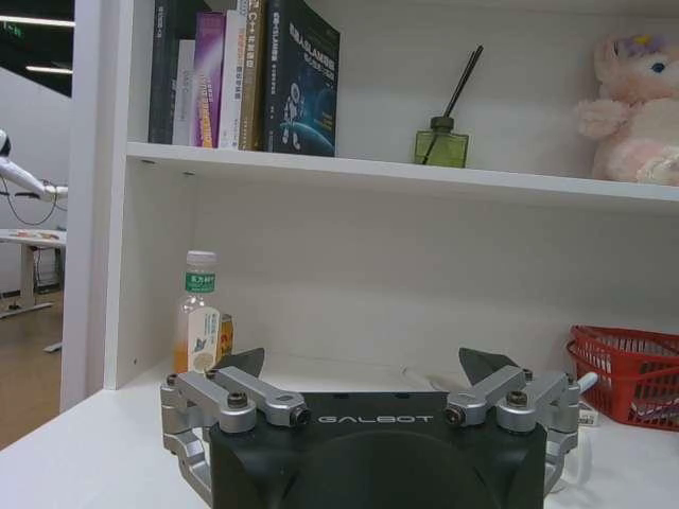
between point [84, 189] and point [178, 120] which is further from camera
=> point [84, 189]
Using depth, how far is point [197, 187] from point [84, 189] in m?
=> 0.227 m
From the viewpoint of this shot, is point [55, 369] under 1 m away?
=> nope
What is the distance between the camera and point [197, 187] in m?
=> 0.777 m
distance camera point [241, 22]
(Unit: m)
=> 0.570 m
